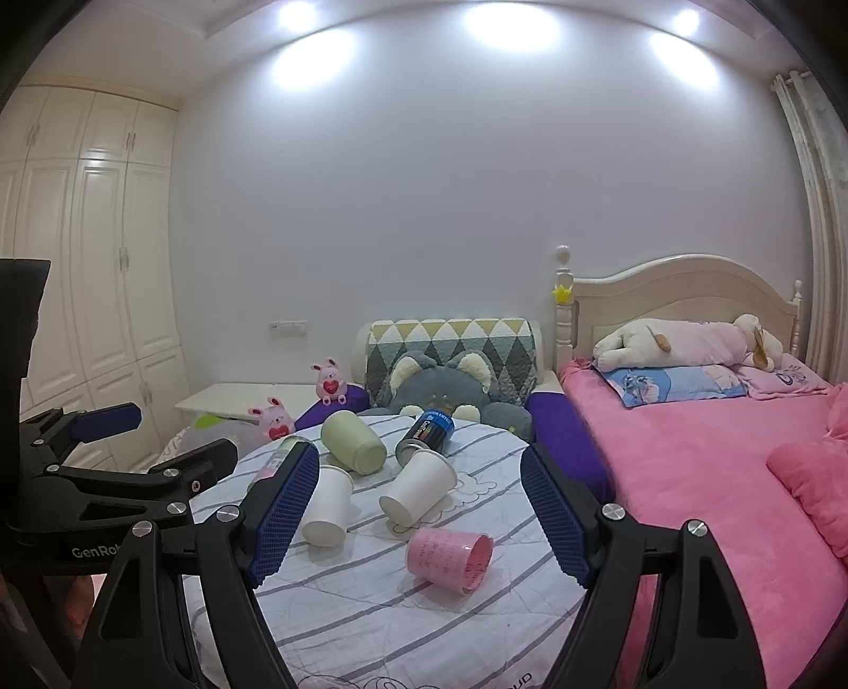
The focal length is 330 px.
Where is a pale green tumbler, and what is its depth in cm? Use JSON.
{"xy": [358, 448], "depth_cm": 45.6}
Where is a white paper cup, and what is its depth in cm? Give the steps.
Pixel: (428, 477)
Edges: (400, 471), (434, 505)
Apparent span = √((434 − 400)² + (505 − 471)²) = 48 px
Actual span ≈ 5.7 cm
Distance from the camera = focal length × actual span / apparent span = 330 × 5.7 / 48 = 39.2 cm
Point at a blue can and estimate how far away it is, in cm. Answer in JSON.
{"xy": [434, 426], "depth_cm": 49.4}
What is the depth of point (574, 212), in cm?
110.1
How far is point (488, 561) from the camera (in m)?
0.284
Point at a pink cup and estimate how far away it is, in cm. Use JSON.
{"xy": [451, 561], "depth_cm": 24.9}
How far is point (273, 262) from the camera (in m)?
1.428
